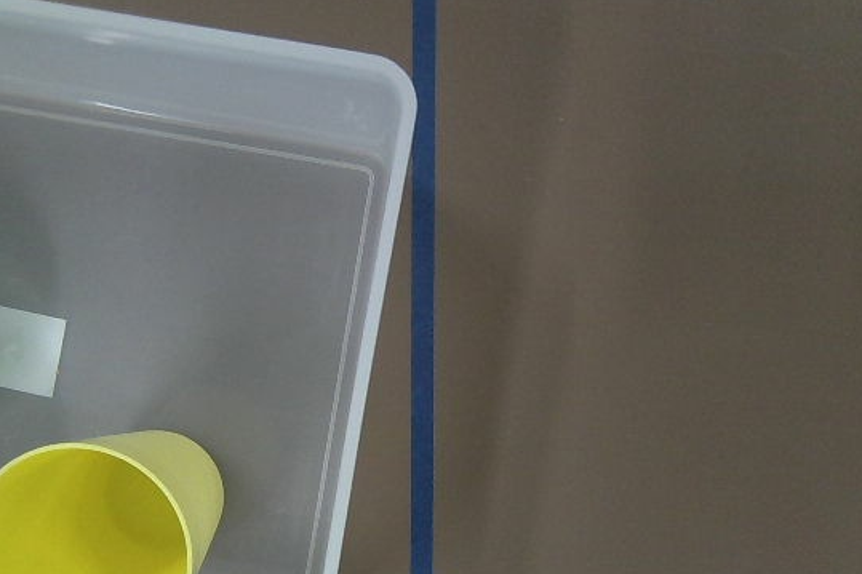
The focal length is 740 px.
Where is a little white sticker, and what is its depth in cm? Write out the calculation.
Position in the image: (11, 344)
Edge pixels: (1, 386), (17, 309)
Span in the image = sqrt((17 - 1)**2 + (386 - 309)**2) = 79 px
Real span ~ 3.5 cm
Distance = focal length * real span / span in the image = 740 * 3.5 / 79 = 32.8 cm
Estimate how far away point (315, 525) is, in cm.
32.9
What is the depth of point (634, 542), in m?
0.329
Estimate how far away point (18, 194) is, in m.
0.320
